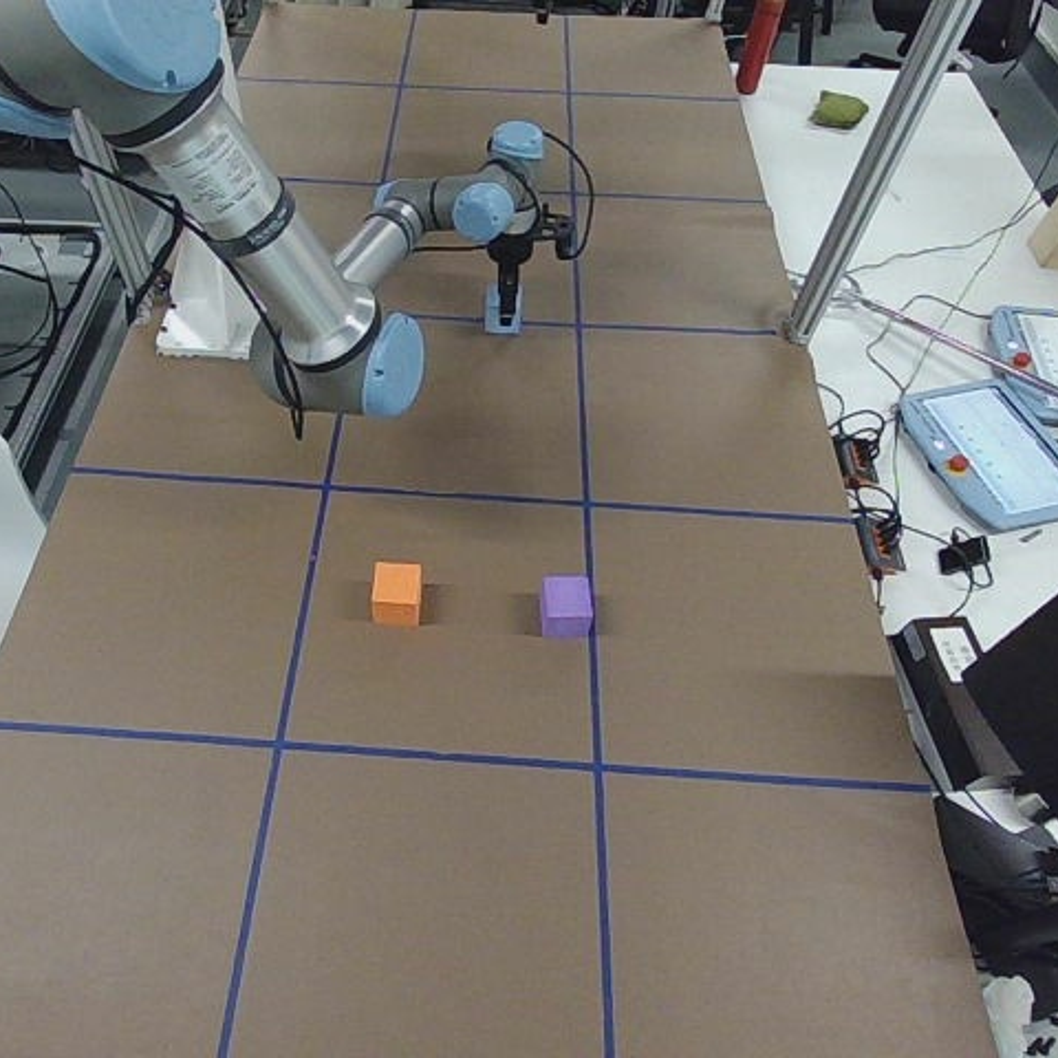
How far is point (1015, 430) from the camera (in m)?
1.412
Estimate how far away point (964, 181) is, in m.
1.893
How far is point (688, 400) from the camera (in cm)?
135.5
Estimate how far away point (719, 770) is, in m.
1.001
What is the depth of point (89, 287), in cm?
258.2
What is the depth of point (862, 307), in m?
1.636
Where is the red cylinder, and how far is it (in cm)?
(761, 34), 201.2 cm
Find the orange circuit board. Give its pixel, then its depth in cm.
(880, 536), 127.7 cm
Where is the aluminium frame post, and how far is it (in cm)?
(940, 34), 101.4 cm
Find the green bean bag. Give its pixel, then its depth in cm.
(840, 111), 201.5 cm
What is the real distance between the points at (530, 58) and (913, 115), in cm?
116.6
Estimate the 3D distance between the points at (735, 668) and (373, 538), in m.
0.529
